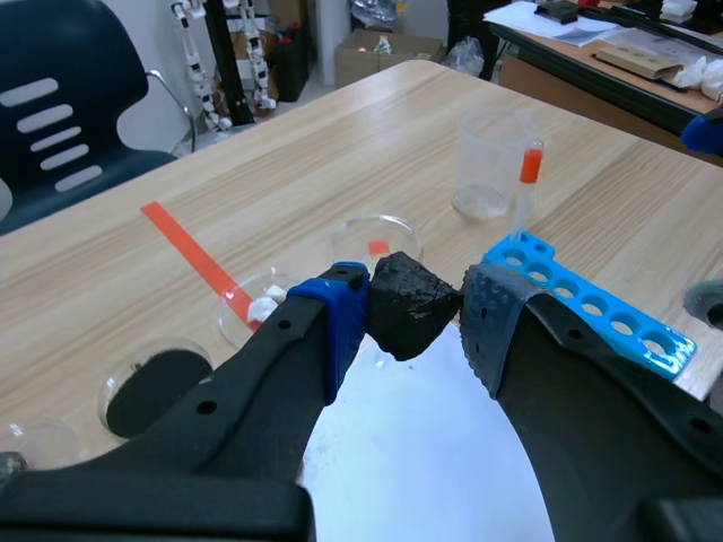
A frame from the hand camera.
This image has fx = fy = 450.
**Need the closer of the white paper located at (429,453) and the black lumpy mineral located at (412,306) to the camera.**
black lumpy mineral

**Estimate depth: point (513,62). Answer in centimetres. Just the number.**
95.1

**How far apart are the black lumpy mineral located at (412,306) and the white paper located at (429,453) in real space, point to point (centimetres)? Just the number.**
21.7

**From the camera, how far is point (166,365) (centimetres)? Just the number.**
36.9

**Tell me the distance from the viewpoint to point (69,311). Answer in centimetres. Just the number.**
41.4

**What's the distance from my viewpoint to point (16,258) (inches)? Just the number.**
18.3

